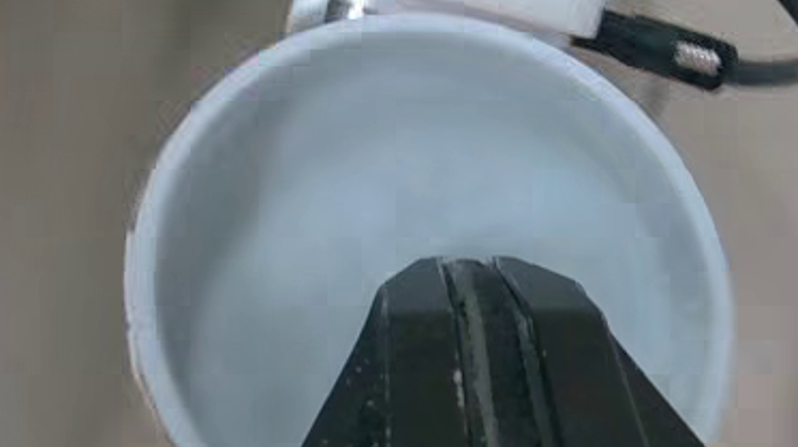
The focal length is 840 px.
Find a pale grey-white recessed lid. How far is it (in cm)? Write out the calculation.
Pixel: (334, 227)
Edge pixels: (128, 324), (698, 188)
Apparent size = sqrt((698 - 128)**2 + (324 - 188)**2) = 586 px
Real size ~ 6.6 cm
Depth = focal length * real size / apparent size = 840 * 6.6 / 586 = 9.5 cm
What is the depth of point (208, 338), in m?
0.094
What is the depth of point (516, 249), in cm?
10.6
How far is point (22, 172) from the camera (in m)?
0.230
